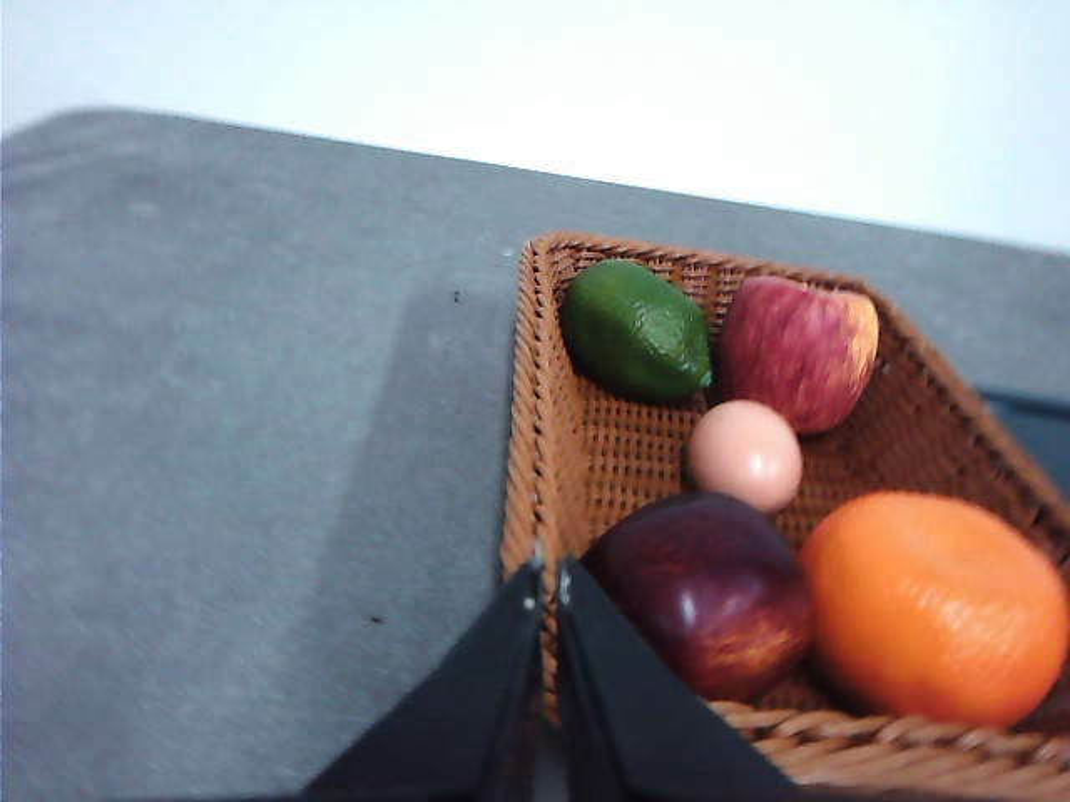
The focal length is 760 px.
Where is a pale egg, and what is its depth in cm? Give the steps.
Pixel: (746, 451)
Endpoints: (693, 434), (802, 472)
Span in pixels = √((802 − 693)² + (472 − 434)²) = 115 px
Physical span ≈ 4.5 cm
Depth = focal length × physical span / span in pixels = 760 × 4.5 / 115 = 29.7 cm
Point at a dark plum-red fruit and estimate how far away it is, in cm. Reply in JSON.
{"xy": [709, 590], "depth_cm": 20.0}
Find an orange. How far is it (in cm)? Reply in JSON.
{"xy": [935, 607], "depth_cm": 21.0}
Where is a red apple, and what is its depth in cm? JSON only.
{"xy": [801, 351], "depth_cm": 33.4}
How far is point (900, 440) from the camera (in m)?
0.34
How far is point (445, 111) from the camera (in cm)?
67.1
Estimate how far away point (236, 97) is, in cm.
66.1
